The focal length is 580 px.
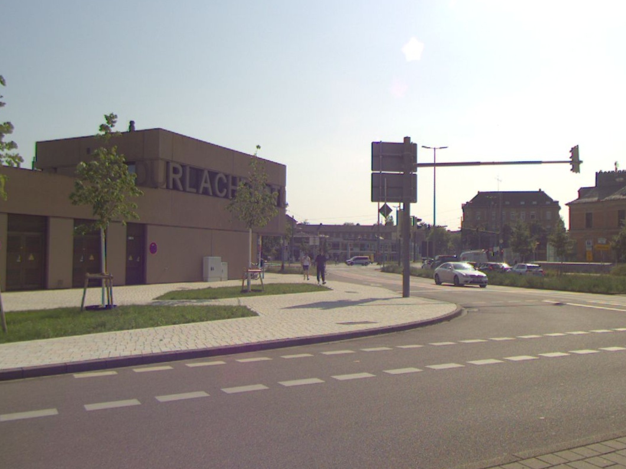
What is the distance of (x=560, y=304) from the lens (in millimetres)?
17401

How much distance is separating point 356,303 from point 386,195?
24.4ft

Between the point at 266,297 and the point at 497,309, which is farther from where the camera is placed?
the point at 266,297

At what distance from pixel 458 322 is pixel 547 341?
343cm

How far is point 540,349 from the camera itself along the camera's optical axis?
8.85 metres

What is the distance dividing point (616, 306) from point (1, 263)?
20.9 m

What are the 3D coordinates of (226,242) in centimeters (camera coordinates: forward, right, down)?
(3457, -509, 46)

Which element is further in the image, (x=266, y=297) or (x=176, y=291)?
(x=176, y=291)

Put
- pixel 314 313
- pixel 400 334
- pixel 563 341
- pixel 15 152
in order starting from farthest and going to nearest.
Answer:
pixel 314 313
pixel 15 152
pixel 400 334
pixel 563 341

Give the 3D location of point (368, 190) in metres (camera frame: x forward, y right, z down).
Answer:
(23.58, 2.26, -1.74)

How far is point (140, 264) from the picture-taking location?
28347mm

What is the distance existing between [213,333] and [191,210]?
2206 cm

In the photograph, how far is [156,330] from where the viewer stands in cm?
1063

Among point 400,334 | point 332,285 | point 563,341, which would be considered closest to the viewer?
point 563,341

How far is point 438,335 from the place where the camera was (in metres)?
10.5

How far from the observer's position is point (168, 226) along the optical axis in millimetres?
29930

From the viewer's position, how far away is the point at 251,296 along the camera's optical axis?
20.1 metres

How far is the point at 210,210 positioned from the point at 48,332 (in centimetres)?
2278

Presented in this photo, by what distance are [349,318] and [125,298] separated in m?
9.97

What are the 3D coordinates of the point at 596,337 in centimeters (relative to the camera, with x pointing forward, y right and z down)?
(1011, 497, 174)

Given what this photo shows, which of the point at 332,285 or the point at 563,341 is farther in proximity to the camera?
the point at 332,285

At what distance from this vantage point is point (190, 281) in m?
28.1

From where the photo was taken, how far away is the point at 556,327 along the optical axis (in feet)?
38.4
